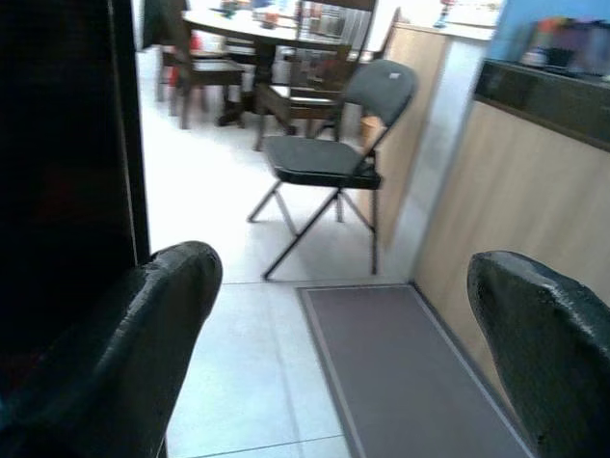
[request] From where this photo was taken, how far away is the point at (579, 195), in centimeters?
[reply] 85.1 centimeters, roughly.
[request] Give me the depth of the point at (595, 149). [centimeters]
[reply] Roughly 82.6 centimeters from the viewpoint.
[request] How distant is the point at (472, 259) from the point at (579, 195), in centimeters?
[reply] Just about 94.1 centimeters.
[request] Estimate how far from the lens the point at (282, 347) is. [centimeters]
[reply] Maybe 109.5 centimeters.
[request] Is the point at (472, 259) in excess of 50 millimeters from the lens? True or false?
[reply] True.
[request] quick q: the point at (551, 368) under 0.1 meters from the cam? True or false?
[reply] True.
